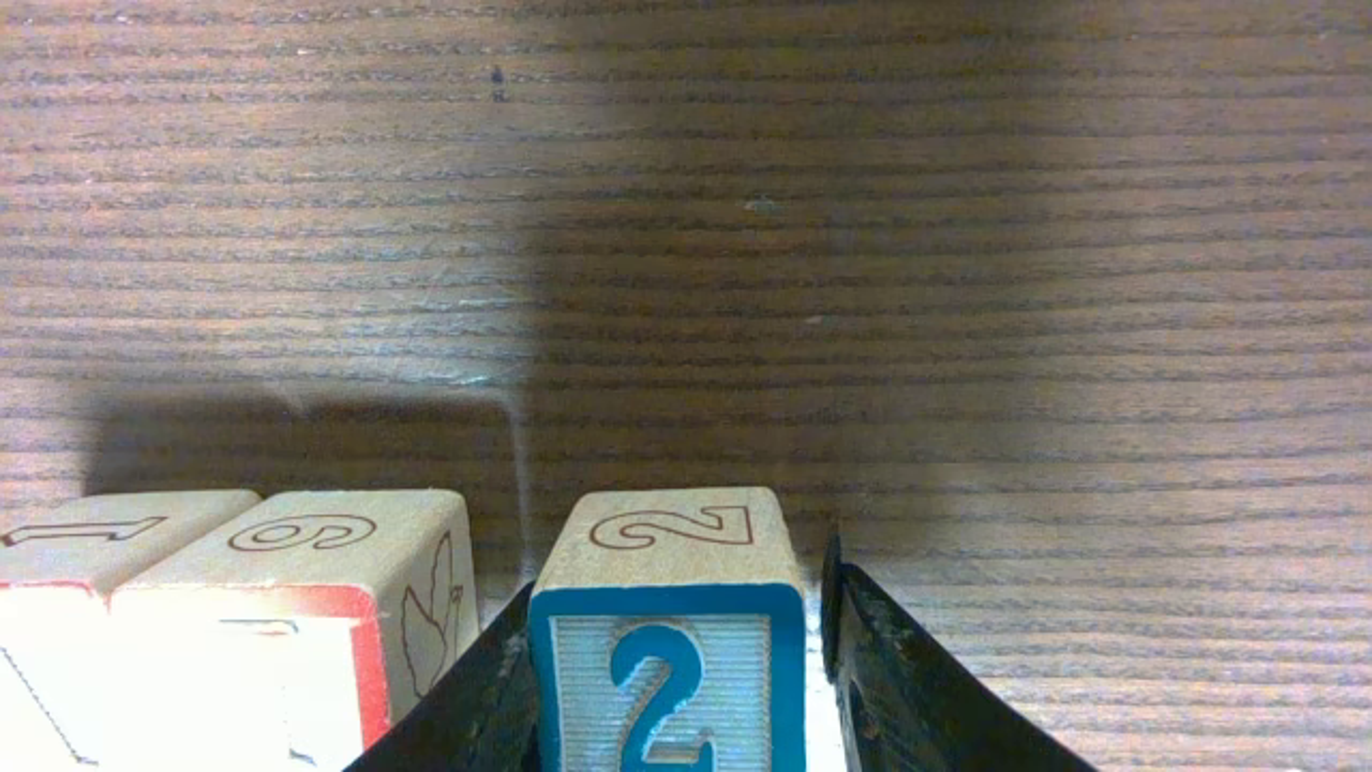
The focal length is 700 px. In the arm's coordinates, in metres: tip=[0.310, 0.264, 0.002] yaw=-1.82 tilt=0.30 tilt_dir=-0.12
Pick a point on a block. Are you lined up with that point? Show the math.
Block: at (669, 601)
Where the gripper would land: (677, 638)
Error right in the picture ≈ -0.001 m
Error up in the picture ≈ 0.014 m
Picture right, in the arm's axes = (cos(yaw), sin(yaw)) = (cos(-1.82), sin(-1.82)) = (-0.247, -0.969)
Picture up, in the arm's axes = (-sin(yaw), cos(yaw)) = (0.969, -0.247)
Move = error right * picture right + error up * picture up = -0.001 * (-0.247, -0.969) + 0.014 * (0.969, -0.247) = (0.014, -0.002) m
New position = tip + move = (0.310, 0.264) + (0.014, -0.002) = (0.324, 0.262) m
Distance to move = sqrt(0.014^2 + (-0.002)^2) = 0.014 m
Lined up (within 0.02 m)? 0.014 < 0.02, so yes
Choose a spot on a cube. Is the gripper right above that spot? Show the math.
Cube: at (73, 550)
Where the gripper would land: (677, 638)
Error right in the picture ≈ -0.072 m
Error up in the picture ≈ 0.016 m
Picture right, in the arm's axes = (cos(yaw), sin(yaw)) = (cos(-1.82), sin(-1.82)) = (-0.247, -0.969)
Picture up, in the arm's axes = (-sin(yaw), cos(yaw)) = (0.969, -0.247)
Move = error right * picture right + error up * picture up = -0.072 * (-0.247, -0.969) + 0.016 * (0.969, -0.247) = (0.033, 0.066) m
New position = tip + move = (0.310, 0.264) + (0.033, 0.066) = (0.343, 0.330) m
Distance to move = sqrt(0.033^2 + 0.066^2) = 0.074 m
Lined up (within 0.02 m)? 0.074 >= 0.02, so no
